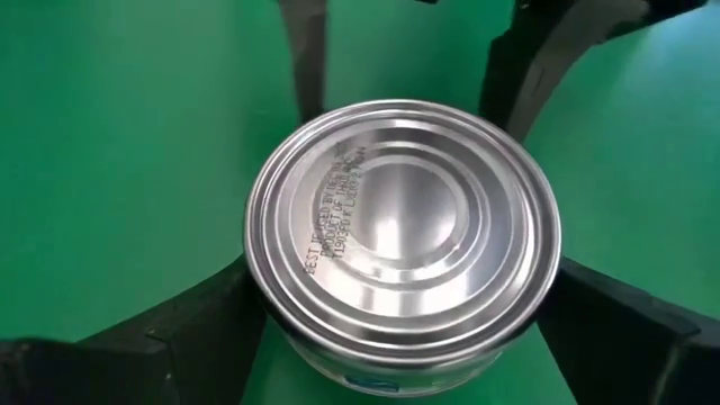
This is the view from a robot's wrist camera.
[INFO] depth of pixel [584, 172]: 17.1 centimetres.
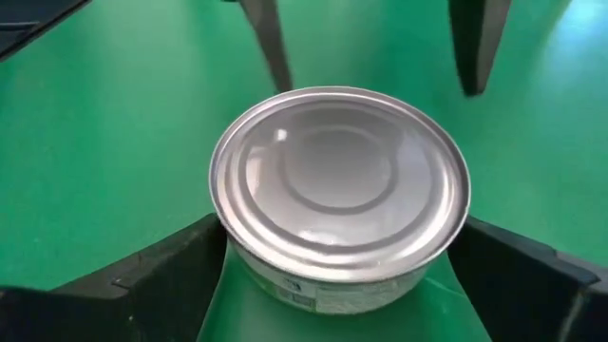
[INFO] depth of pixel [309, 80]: 20.1 centimetres.
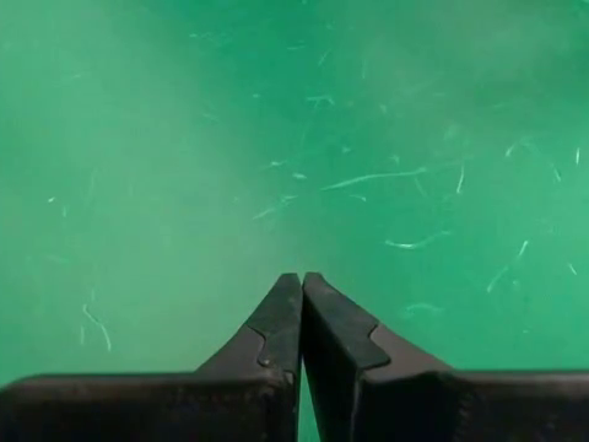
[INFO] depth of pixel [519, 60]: 17.0 centimetres.
